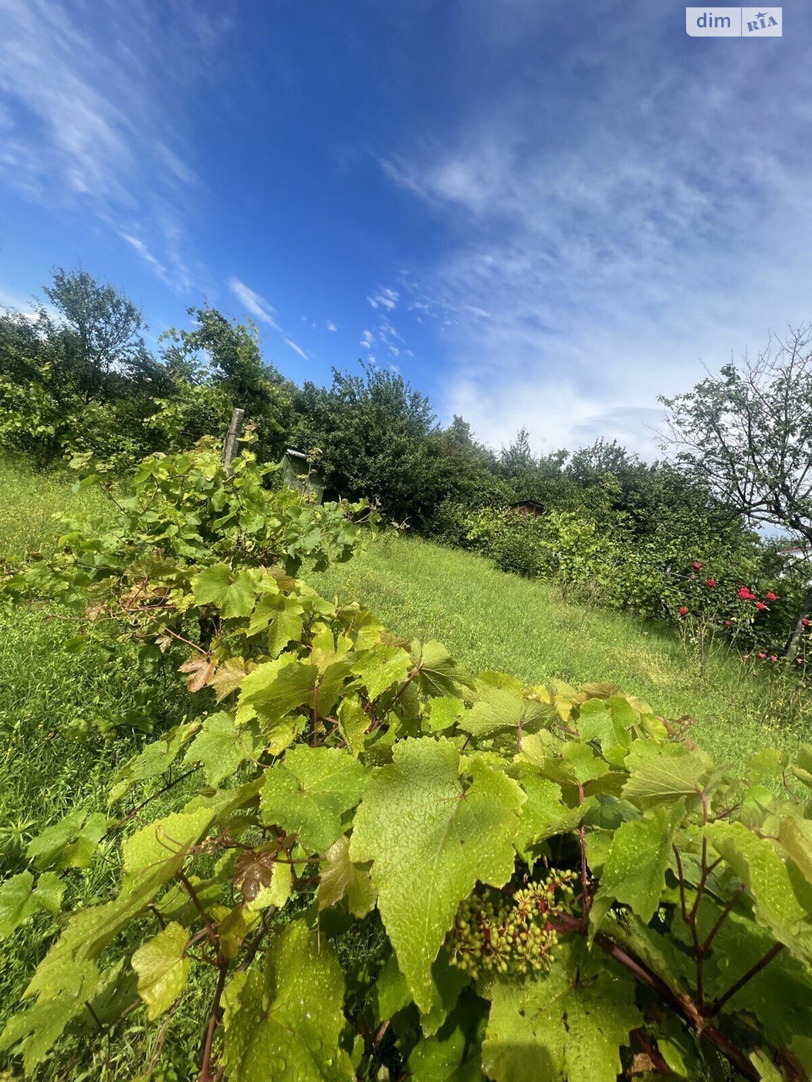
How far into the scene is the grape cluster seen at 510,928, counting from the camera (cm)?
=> around 28.7cm
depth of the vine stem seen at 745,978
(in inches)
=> around 10.2in
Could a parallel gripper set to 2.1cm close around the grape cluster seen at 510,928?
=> no
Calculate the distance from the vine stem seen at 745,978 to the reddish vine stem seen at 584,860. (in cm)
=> around 8.8cm
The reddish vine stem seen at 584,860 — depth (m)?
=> around 0.314m
